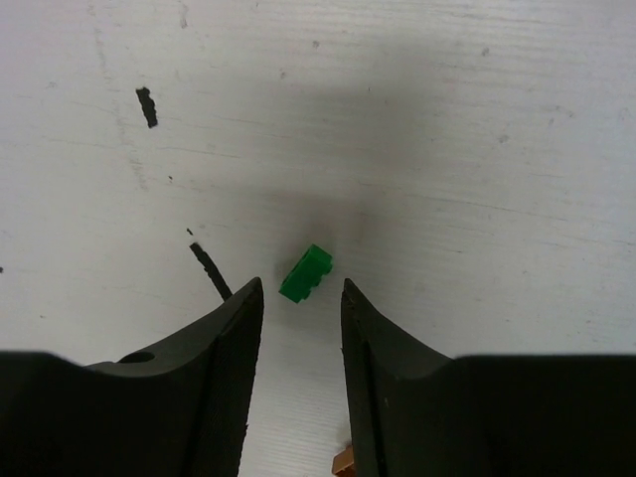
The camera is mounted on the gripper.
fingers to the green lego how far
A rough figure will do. approx. 1 centimeter
